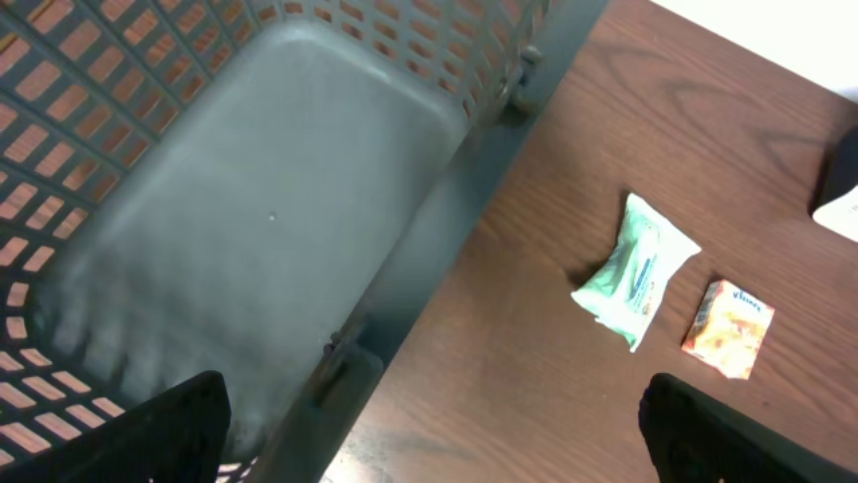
### Robot, is the basket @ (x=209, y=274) under 10 cm from your finger tips? Return a boolean.
false

